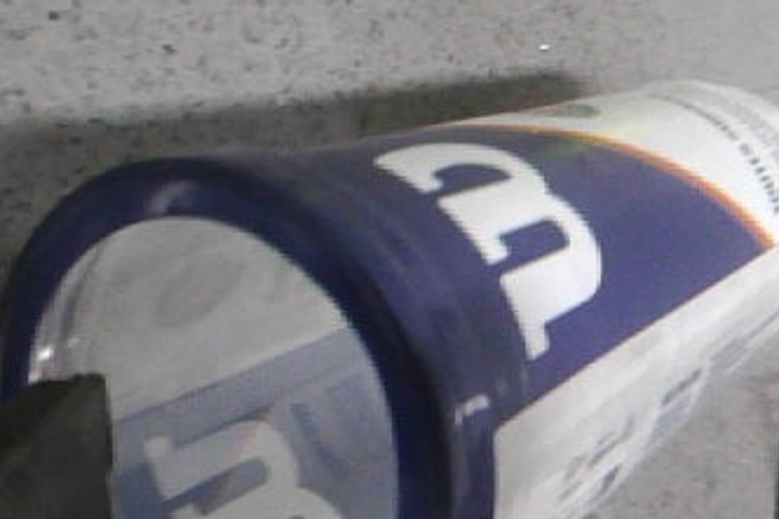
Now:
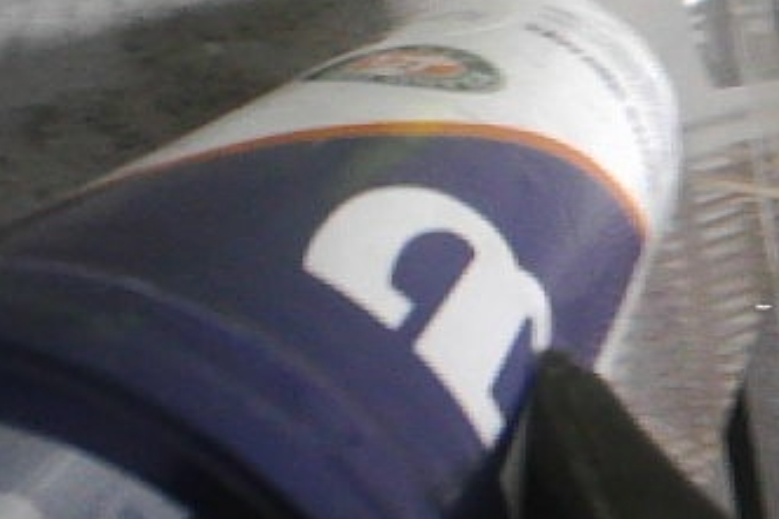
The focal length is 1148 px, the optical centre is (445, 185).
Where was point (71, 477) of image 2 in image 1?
hidden
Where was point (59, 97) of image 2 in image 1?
hidden
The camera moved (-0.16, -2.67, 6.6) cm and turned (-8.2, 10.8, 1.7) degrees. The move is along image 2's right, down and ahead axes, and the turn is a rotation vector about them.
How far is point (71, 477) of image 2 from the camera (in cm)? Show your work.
Match in image 1: hidden, so can't triangulate
Estimated depth ~ 15.4 cm
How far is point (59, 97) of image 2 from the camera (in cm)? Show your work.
Match in image 1: hidden, so can't triangulate
Estimated depth ~ 17.7 cm
